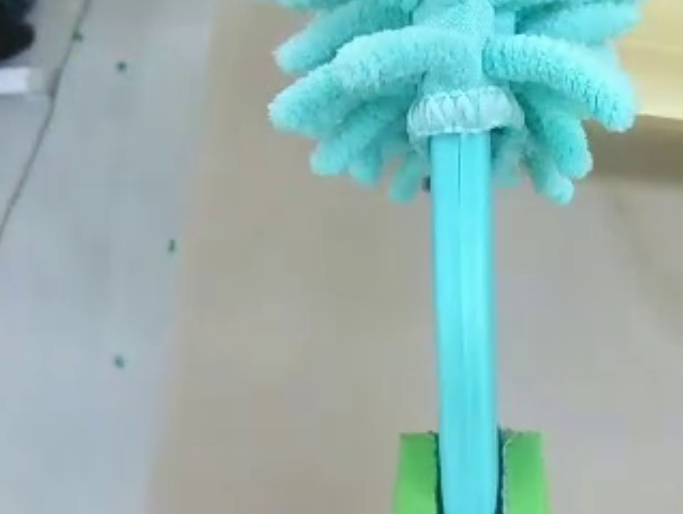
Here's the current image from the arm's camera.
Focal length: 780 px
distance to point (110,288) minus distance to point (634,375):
37.3 in
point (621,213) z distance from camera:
21.2 in
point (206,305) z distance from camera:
21.7 in
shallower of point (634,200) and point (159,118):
Point (634,200)
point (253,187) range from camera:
22.3 in
